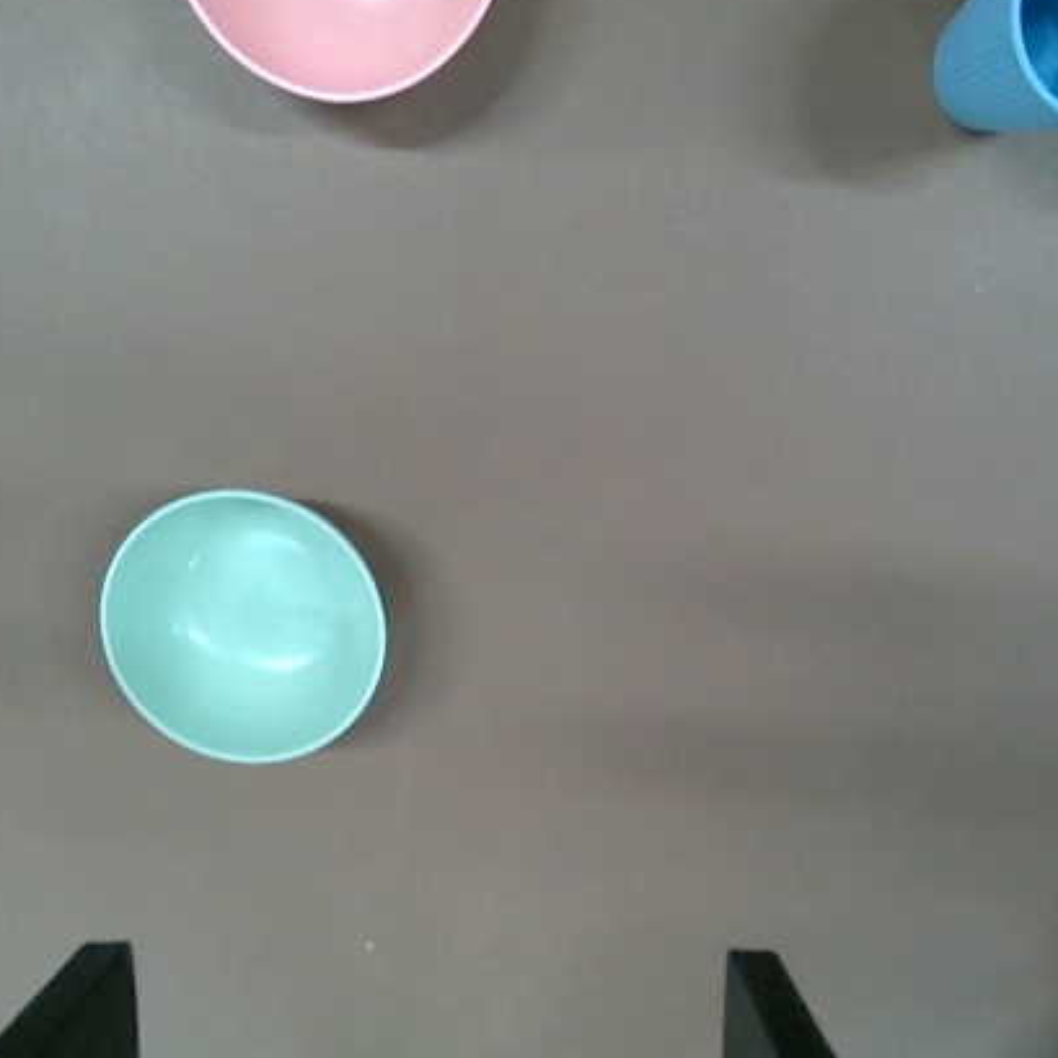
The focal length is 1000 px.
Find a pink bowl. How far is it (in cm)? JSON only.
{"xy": [329, 40], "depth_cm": 42.5}
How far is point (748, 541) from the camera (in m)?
0.506
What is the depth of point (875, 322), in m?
0.473
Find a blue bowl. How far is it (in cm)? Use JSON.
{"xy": [244, 614], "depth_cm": 51.8}
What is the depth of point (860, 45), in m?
0.439
